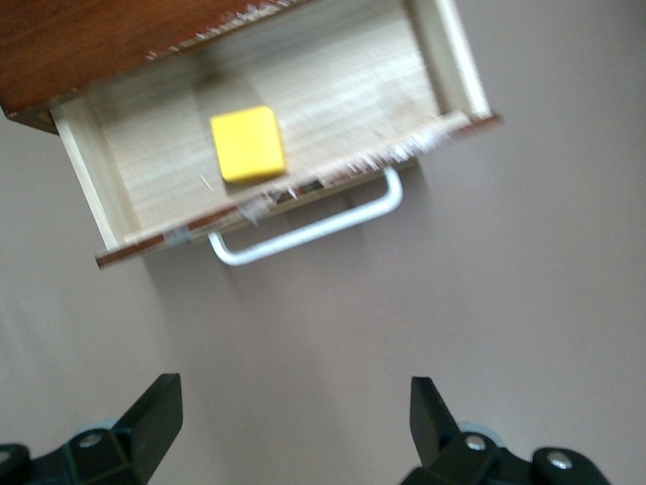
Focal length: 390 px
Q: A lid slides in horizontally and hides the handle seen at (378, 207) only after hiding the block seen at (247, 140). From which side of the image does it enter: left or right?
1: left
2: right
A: 1
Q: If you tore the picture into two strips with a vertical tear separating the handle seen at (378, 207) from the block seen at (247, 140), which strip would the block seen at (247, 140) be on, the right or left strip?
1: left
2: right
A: 1
